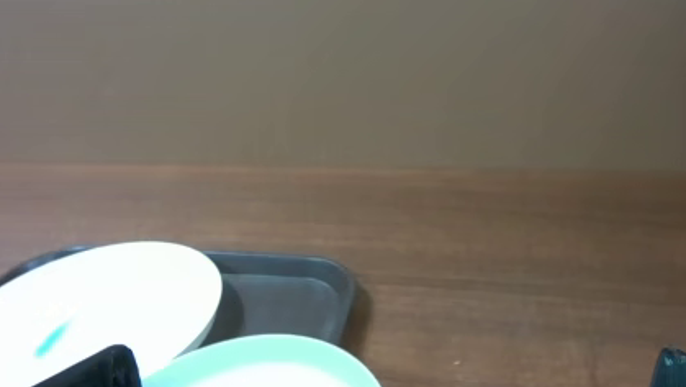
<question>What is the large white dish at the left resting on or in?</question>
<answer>The large white dish is on the dark grey tray.</answer>
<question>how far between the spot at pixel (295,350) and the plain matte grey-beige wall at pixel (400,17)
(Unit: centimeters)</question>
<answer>37.2 centimeters.</answer>
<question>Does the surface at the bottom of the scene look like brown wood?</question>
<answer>Yes, it looks like brown wood.</answer>
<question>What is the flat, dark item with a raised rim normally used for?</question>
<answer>It is normally used for carrying or holding dishes and other items.</answer>
